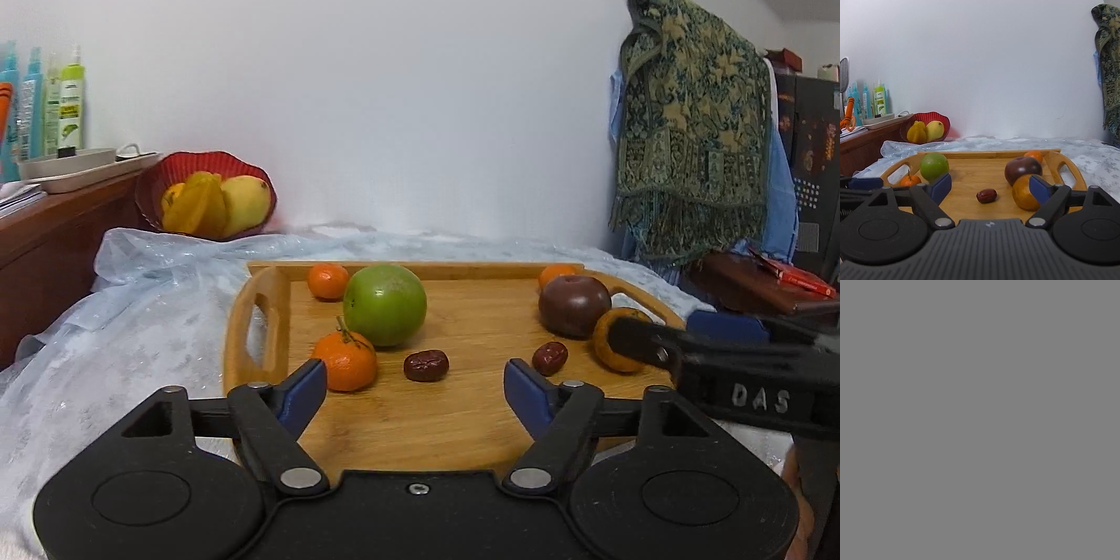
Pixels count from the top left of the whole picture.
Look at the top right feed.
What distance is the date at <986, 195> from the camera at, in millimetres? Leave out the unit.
230
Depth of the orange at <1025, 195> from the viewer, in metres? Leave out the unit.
0.198
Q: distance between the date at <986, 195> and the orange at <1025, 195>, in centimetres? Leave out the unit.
6.2
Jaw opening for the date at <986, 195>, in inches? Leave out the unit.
1.2
